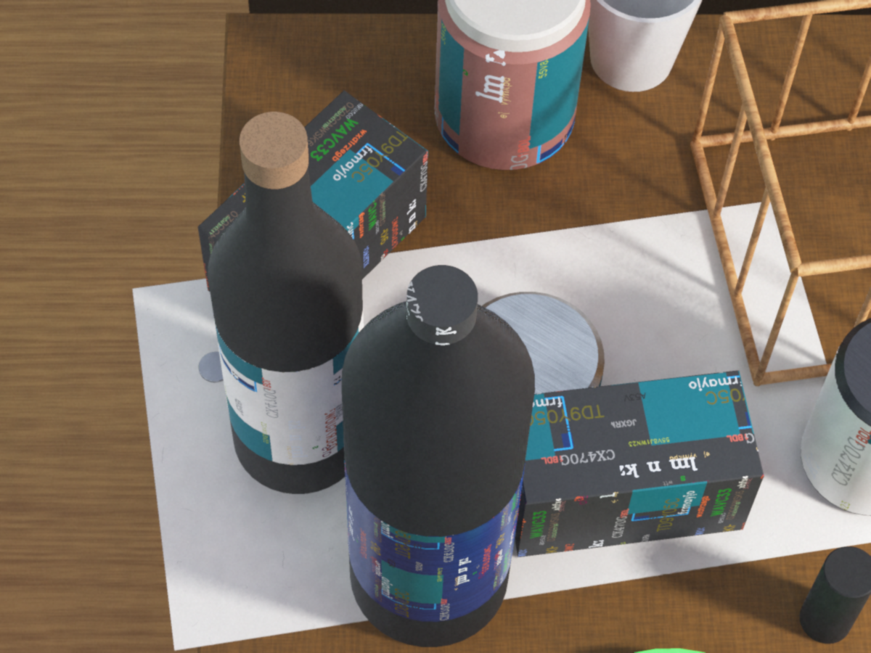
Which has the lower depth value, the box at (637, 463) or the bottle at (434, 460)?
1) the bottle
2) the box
1) the bottle
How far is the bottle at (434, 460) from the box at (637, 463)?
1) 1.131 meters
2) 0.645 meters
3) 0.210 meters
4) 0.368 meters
3) 0.210 meters
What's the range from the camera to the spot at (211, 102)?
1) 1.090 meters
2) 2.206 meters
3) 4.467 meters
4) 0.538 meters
2) 2.206 meters
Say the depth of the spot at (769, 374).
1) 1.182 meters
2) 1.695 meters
1) 1.182 meters
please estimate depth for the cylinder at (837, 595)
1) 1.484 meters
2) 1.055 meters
2) 1.055 meters
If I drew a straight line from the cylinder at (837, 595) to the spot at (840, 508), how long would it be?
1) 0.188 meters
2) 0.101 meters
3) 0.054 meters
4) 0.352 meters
2) 0.101 meters
